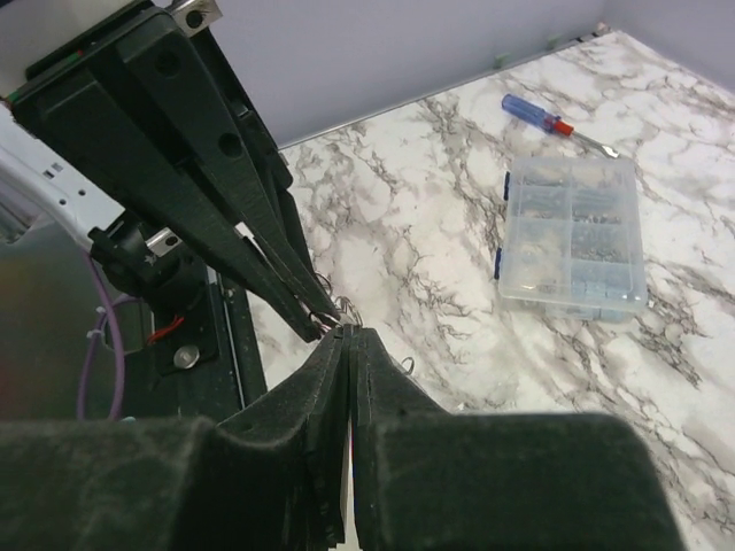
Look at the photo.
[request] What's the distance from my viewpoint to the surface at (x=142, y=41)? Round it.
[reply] approximately 14 centimeters
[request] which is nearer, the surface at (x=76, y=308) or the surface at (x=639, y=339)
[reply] the surface at (x=639, y=339)
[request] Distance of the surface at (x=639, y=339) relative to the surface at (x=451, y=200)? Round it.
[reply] approximately 27 centimeters
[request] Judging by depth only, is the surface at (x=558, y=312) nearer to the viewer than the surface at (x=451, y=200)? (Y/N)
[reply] Y
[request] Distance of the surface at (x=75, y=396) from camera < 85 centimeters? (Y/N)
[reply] Y
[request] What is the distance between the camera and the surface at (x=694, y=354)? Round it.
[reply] approximately 42 centimeters
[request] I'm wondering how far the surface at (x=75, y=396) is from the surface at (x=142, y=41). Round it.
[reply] approximately 49 centimeters
